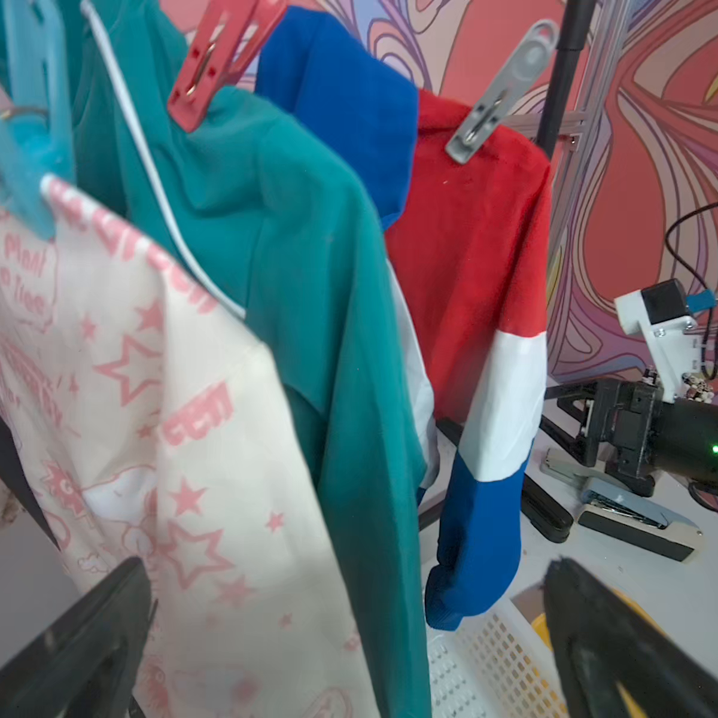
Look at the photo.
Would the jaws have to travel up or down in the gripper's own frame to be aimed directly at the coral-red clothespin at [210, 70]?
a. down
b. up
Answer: b.
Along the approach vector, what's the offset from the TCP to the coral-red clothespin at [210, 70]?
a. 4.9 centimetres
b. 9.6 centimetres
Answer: b.
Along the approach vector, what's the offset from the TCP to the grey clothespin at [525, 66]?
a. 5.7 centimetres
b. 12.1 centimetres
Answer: b.
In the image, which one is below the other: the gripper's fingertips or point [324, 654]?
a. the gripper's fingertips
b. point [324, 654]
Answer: b.
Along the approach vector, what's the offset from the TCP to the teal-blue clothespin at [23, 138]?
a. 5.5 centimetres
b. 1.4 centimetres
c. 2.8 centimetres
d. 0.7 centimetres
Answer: a.
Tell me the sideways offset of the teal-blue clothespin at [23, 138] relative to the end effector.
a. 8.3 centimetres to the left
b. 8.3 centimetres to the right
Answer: a.
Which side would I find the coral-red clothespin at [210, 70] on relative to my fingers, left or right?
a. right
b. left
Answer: b.
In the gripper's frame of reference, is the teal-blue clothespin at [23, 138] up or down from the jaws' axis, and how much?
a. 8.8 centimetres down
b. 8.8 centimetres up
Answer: b.
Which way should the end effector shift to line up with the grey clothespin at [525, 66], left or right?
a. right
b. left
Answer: a.
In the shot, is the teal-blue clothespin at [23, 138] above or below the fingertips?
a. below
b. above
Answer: b.
